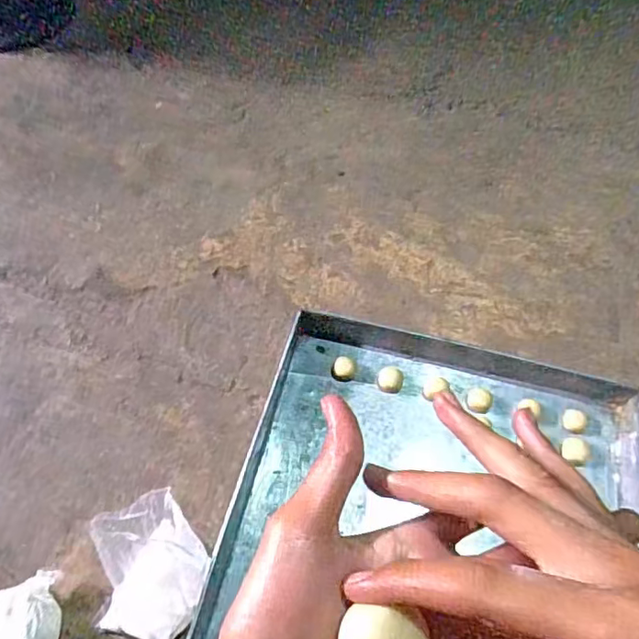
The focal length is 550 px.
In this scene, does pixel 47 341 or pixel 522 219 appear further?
pixel 522 219

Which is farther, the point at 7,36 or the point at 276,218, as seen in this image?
the point at 7,36

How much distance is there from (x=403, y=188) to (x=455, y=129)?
0.15 meters

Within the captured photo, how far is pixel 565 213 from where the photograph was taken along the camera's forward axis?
2.680 ft

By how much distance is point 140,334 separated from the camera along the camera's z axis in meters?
0.70

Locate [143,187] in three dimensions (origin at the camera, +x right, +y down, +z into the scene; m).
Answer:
(-0.260, -0.195, 0.816)

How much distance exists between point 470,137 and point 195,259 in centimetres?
48.1

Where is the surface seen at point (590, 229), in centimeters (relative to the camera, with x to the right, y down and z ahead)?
(39.2, -13.1, 79.7)

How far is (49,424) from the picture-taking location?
644mm

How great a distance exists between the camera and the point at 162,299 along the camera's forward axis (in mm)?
730

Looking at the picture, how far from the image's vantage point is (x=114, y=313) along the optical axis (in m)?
0.72

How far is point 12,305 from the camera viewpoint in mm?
712

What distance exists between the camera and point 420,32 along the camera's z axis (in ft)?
3.13

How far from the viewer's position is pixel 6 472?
0.61m

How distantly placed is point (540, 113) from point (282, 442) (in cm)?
70.0

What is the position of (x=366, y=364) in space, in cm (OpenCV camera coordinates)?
(5.9, 5.7, 68.8)

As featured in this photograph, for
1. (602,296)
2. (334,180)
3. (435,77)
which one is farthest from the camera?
(435,77)

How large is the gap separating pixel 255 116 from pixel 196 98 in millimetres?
102

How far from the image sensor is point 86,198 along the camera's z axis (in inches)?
31.65

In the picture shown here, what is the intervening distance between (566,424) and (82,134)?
813 millimetres

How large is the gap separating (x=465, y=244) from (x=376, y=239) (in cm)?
12.7

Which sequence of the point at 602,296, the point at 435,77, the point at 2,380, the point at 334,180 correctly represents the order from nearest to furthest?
the point at 2,380 < the point at 602,296 < the point at 334,180 < the point at 435,77

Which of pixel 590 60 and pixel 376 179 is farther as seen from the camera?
pixel 590 60
